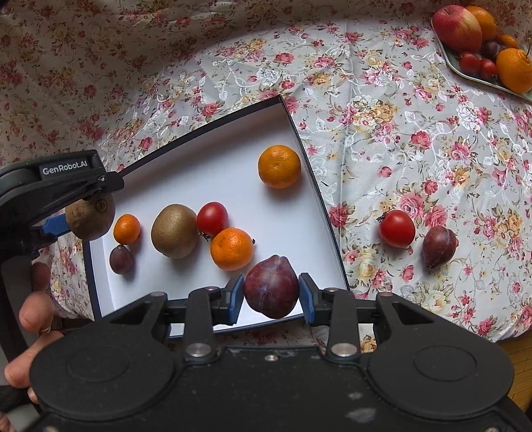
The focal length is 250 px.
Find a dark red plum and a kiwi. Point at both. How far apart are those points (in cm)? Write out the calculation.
Dark red plum: pixel (271, 286), depth ≈ 11.3 cm
Kiwi: pixel (174, 231), depth ≈ 23.3 cm
Difference across the image ≈ 10.0 cm
Depth difference = 23.3 − 11.3 = 12.0 cm
Straight-line distance = √(difference across the image² + depth difference²) = √(10.0² + 12.0²) = 15.6 cm
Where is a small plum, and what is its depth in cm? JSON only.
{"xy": [121, 259], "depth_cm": 26.4}
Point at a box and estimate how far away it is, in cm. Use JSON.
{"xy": [206, 133], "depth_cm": 25.6}
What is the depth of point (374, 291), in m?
0.216
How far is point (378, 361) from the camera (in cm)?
4.9
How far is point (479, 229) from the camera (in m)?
0.195
